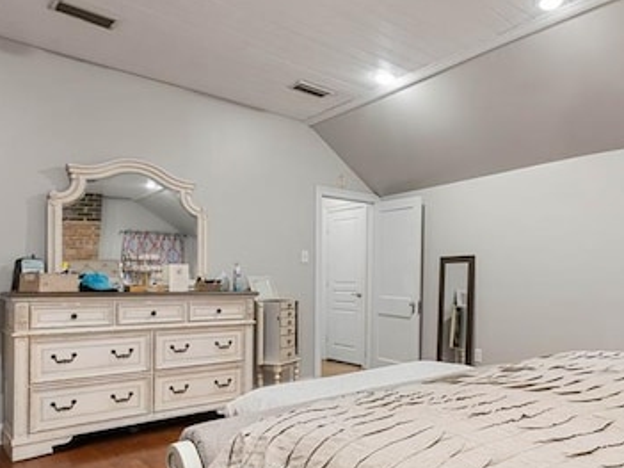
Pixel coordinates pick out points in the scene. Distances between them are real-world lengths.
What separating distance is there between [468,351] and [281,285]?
6.08 ft

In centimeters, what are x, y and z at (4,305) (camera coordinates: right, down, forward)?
(-189, 47, 365)

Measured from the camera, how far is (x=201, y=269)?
4.38 m

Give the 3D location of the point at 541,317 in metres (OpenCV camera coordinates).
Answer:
(1.91, 0.69, 3.98)

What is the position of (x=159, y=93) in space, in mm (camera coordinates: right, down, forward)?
(-1136, -1078, 4410)

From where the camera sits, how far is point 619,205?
11.5 feet

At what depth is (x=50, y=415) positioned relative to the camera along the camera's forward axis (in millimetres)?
3375

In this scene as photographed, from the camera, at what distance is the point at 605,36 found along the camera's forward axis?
289 centimetres

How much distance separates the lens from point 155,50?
3856 millimetres

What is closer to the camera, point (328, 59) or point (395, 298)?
point (328, 59)

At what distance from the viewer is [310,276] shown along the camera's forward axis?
16.5ft

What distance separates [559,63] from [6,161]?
12.1ft

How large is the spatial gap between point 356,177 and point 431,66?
194cm

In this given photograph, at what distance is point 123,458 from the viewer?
10.7 ft

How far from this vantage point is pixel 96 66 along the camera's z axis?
419cm

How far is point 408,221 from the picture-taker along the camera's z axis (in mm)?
5309

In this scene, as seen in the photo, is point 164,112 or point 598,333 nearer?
point 598,333

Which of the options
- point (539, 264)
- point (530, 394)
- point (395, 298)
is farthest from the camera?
point (395, 298)

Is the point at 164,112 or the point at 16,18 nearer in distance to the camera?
the point at 16,18

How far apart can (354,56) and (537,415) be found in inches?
122

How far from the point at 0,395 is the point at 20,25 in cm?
234

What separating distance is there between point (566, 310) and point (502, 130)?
154 cm

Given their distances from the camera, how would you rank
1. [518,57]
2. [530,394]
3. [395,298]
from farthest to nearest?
1. [395,298]
2. [518,57]
3. [530,394]
